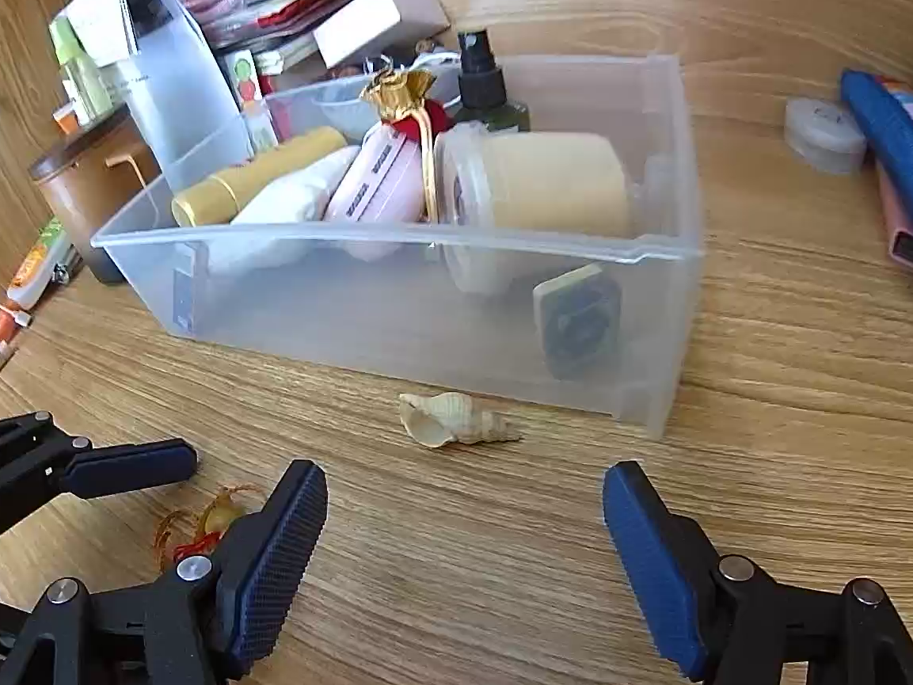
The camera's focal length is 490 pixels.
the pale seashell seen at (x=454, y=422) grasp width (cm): 1.7
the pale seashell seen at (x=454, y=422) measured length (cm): 3.5
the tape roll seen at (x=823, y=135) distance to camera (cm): 22.5
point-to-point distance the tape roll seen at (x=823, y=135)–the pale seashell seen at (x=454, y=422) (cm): 28.8
